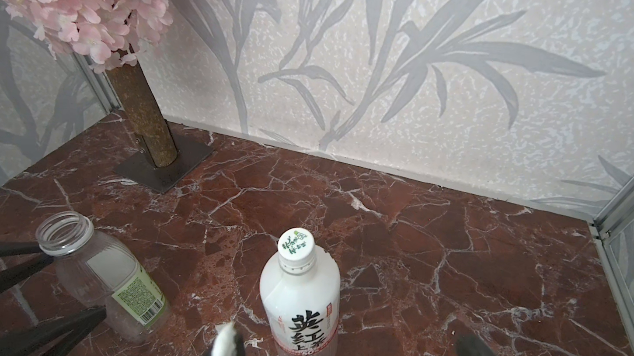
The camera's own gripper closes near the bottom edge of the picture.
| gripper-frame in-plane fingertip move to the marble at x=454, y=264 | right 17.7 cm; down 25.5 cm |
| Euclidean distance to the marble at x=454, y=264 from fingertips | 44.8 cm |
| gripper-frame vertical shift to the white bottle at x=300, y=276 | down 9.2 cm |
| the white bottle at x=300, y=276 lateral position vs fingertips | left 4.1 cm |
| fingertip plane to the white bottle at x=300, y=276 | 12.4 cm |
